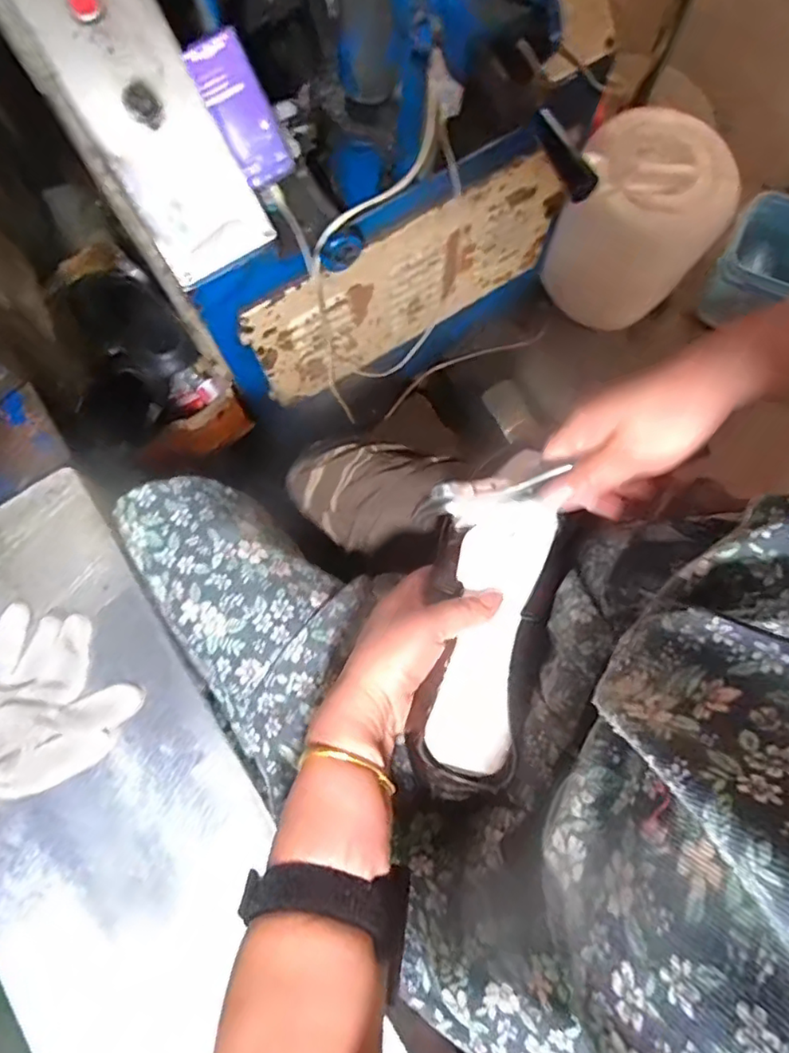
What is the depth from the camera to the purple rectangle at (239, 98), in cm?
72.8
